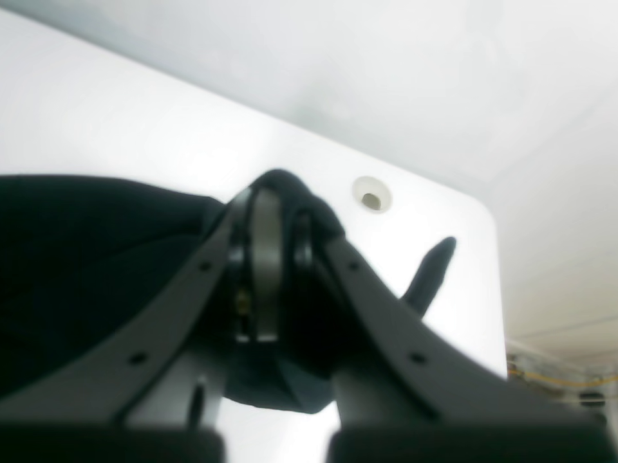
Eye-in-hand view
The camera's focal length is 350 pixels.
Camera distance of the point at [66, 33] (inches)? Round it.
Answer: Around 20 inches.
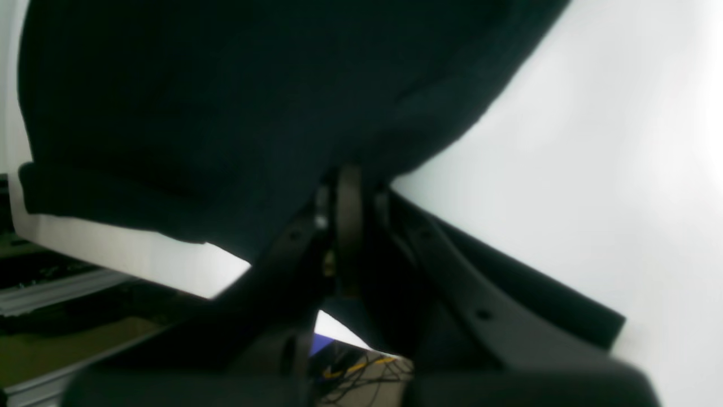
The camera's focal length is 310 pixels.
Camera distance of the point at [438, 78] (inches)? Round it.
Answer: Around 6 inches.
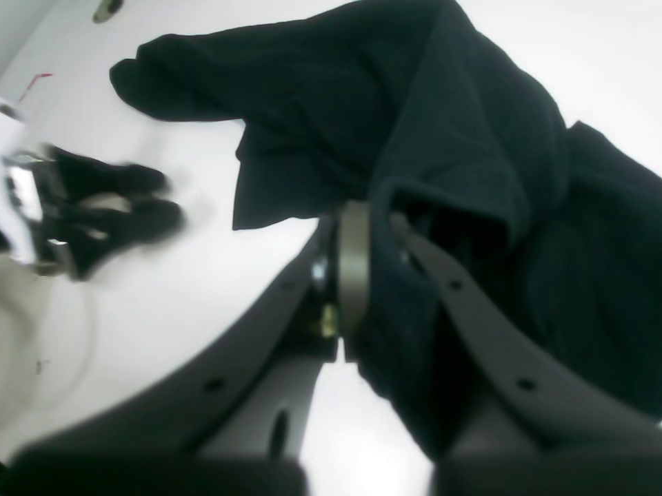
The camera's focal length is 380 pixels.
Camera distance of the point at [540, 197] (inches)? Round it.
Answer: Around 9 inches.
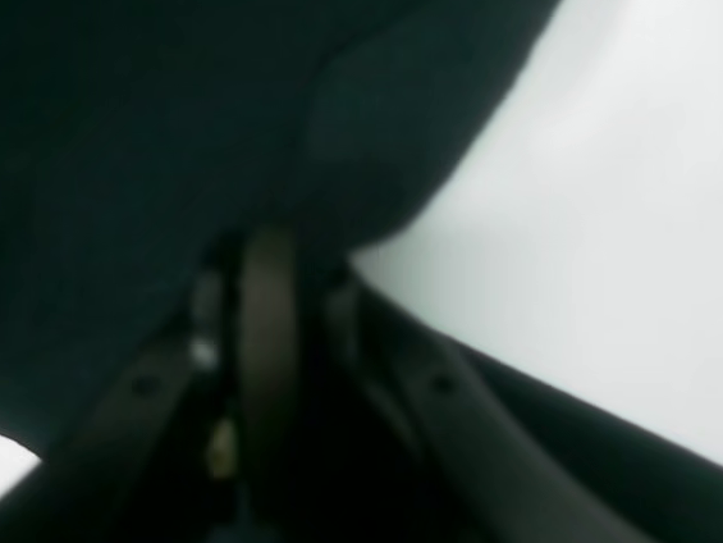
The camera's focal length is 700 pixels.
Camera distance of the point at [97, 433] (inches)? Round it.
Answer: Around 3 inches.
